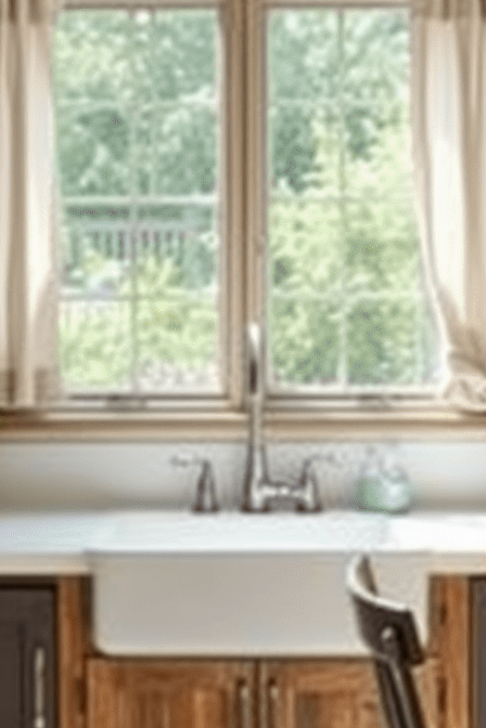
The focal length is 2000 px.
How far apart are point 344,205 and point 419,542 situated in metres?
0.97

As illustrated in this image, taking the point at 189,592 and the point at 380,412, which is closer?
the point at 189,592

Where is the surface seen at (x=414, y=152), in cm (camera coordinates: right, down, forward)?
(41, -50, 475)

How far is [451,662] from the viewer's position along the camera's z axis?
13.8 feet

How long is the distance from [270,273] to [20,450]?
0.75 m

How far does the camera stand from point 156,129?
490 centimetres

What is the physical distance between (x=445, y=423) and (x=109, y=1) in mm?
1307

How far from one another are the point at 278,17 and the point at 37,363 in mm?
1023

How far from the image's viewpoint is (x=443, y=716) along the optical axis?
4217mm

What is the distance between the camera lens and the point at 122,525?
454 centimetres

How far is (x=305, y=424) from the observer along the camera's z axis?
4.84 metres

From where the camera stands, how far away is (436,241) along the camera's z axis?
4.76 m

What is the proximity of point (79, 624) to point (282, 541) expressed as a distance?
1.58 feet

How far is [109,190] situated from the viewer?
4.92 metres

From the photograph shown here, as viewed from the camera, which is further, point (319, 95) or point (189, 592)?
point (319, 95)

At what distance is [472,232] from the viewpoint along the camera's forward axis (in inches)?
186

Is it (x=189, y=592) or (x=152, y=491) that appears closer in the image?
(x=189, y=592)

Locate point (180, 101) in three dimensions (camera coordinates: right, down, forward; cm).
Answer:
(-15, -64, 488)

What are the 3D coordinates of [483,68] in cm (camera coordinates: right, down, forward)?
(57, -70, 473)

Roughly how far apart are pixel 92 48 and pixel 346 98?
632 millimetres

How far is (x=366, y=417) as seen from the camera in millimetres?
4837
